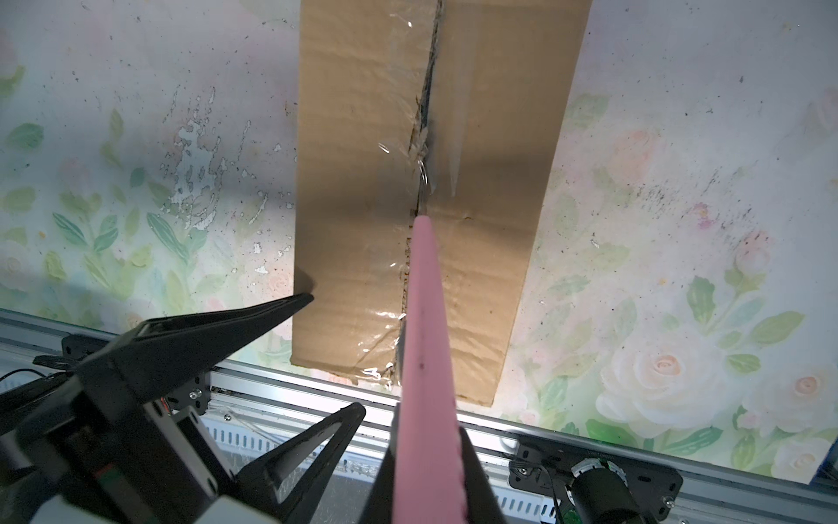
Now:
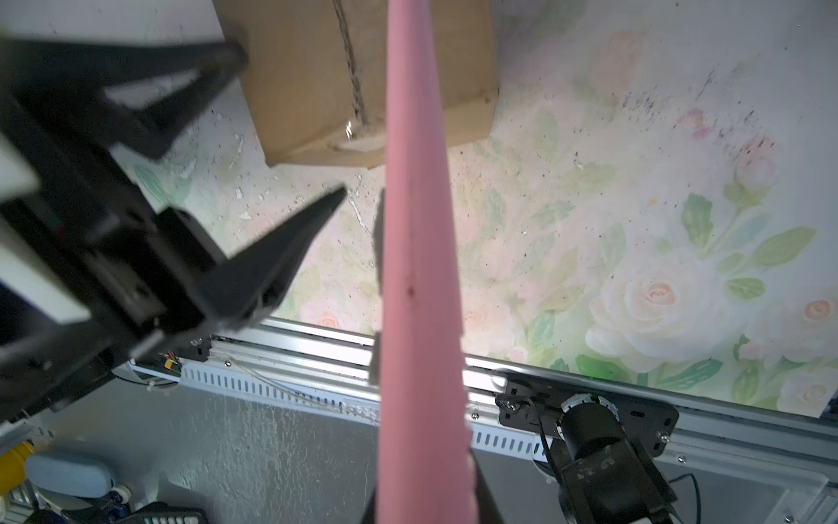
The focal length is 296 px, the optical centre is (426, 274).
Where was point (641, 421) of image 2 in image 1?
[647, 485]
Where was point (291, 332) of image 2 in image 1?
[297, 387]
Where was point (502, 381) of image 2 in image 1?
[512, 443]
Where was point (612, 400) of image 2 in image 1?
[620, 465]
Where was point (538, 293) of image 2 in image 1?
[553, 359]
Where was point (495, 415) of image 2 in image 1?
[505, 477]
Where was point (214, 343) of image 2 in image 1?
[213, 396]
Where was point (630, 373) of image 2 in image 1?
[637, 438]
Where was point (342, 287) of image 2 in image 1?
hidden
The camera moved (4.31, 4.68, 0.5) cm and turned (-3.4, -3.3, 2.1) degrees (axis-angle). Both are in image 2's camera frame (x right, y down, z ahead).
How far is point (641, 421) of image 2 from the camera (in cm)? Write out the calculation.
Same point in image 1: (647, 485)
Lens distortion: small, but non-square pixels can throw off triangulation
Depth by eye ≈ 34.8 cm
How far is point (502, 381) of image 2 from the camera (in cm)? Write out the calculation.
Same point in image 1: (512, 443)
Lens distortion: small, but non-square pixels can throw off triangulation
Depth by eye ≈ 37.4 cm
